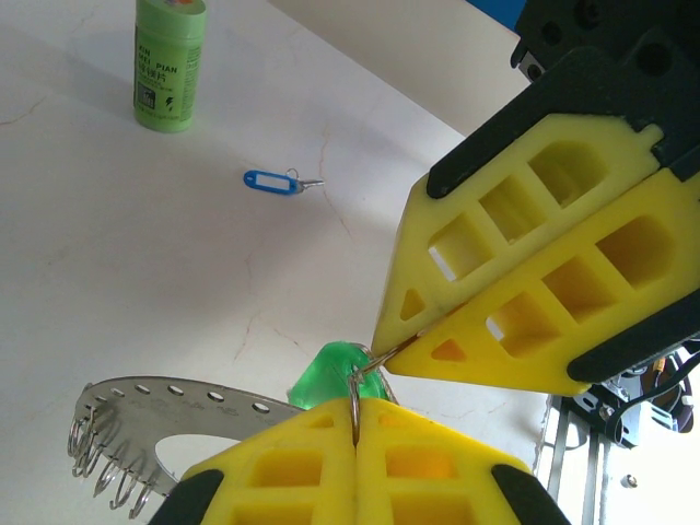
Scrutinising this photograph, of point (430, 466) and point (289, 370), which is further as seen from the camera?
point (289, 370)

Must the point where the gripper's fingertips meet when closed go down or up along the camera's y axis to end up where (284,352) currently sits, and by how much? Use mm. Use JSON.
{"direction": "down", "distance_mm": 27}

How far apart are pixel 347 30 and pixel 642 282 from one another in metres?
0.736

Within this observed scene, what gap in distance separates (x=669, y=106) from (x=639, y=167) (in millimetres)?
11

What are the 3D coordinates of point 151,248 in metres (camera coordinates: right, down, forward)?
(-0.141, -0.009, 0.304)

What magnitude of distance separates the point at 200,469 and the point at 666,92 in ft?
0.322

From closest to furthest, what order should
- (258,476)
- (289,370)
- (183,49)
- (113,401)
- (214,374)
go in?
(258,476) → (113,401) → (214,374) → (289,370) → (183,49)

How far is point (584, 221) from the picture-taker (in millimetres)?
75

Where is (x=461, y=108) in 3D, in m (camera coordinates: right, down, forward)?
(0.175, -0.243, 0.680)

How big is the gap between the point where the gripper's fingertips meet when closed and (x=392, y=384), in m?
0.225

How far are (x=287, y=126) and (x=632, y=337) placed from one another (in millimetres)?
436

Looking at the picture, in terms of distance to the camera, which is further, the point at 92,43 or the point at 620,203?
the point at 92,43

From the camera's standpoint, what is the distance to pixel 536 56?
0.369ft

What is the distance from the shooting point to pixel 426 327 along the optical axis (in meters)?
0.085

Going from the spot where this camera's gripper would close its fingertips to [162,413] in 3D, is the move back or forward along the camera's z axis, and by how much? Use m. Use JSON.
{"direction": "forward", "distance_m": 0.040}

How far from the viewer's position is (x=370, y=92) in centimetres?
58.8

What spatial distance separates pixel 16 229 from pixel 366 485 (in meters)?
0.310

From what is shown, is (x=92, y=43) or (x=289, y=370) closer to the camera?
(x=289, y=370)

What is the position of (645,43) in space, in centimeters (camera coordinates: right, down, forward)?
(5.2, -3.8, 7.5)

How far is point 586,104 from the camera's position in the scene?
0.243ft

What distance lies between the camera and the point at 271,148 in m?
0.429

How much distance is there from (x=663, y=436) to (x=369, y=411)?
43.0 cm

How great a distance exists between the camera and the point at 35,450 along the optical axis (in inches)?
8.21

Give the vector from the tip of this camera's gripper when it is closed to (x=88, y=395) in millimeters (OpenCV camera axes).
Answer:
(-87, 9, 46)

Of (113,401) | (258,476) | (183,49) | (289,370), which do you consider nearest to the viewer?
(258,476)

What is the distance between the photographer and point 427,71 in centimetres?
67.5

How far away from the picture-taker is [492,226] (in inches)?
3.13
